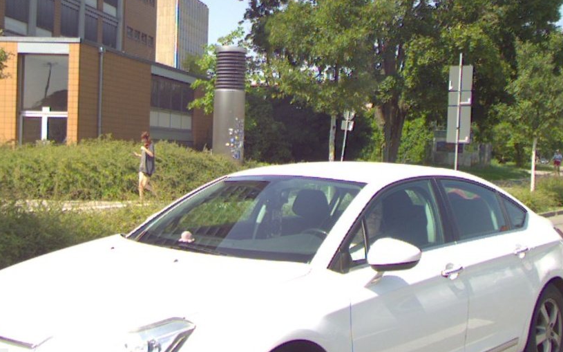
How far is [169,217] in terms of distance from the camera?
14.7 ft

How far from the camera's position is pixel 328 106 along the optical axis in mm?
13383

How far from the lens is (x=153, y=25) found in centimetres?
6220

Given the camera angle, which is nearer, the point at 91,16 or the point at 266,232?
the point at 266,232

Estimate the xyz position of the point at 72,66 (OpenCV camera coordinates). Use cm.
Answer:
(-761, -386, 2417)

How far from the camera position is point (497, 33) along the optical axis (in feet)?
118

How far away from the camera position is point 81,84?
24341 mm

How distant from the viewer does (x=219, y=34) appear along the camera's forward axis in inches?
978

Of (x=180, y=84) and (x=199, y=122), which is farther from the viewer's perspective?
(x=199, y=122)

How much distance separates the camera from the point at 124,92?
27745mm

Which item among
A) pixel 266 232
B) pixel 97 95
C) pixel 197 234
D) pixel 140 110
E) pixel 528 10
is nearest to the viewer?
pixel 197 234

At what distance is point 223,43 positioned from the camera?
971 inches

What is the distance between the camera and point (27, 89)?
83.2ft

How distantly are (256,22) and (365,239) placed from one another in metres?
43.9

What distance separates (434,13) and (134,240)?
99.5ft

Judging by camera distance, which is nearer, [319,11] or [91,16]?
[319,11]

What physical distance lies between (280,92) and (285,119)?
31601 mm

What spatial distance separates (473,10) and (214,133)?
53.5 ft

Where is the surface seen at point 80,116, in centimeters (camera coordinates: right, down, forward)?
(-739, -210, 2445)

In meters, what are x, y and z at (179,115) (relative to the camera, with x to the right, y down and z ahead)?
(-5.18, -2.92, 34.37)

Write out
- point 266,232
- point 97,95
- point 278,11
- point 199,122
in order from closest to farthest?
point 266,232
point 278,11
point 97,95
point 199,122

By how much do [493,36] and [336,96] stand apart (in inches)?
834

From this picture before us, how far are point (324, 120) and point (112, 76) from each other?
71.2ft
